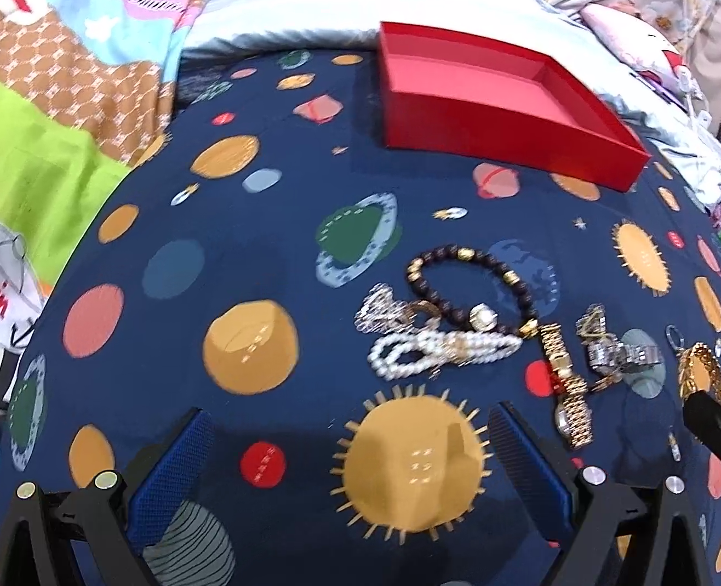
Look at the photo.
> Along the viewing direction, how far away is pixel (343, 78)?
About 30.9 cm.
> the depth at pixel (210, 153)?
About 23.2 cm.
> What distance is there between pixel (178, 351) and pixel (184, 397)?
About 2.5 cm.
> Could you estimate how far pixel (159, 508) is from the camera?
About 6.3 cm.
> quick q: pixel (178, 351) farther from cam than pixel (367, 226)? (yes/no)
No.
